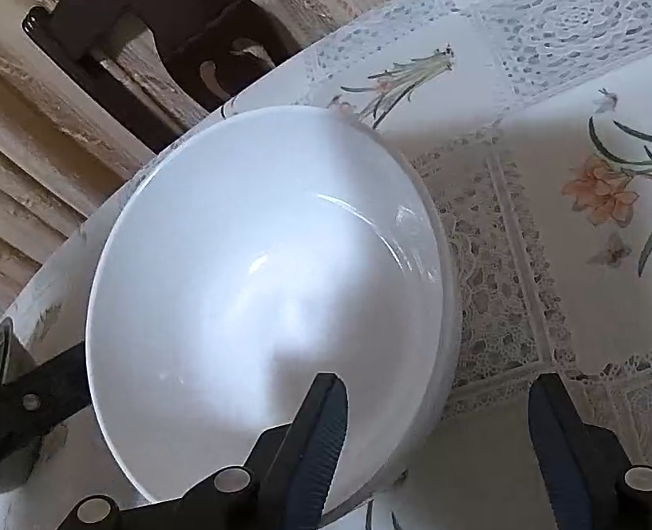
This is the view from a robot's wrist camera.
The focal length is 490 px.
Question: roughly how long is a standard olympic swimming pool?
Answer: 50 metres

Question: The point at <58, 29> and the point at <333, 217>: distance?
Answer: My estimate is 638 mm.

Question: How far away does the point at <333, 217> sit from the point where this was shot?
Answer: The depth is 163 mm.

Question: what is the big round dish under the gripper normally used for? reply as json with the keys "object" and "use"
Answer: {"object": "bowl", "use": "holding or serving food"}

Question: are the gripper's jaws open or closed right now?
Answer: open

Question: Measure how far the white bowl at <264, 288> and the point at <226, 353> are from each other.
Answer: Roughly 28 mm in a straight line.

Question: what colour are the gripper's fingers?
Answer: black and dark blue-grey

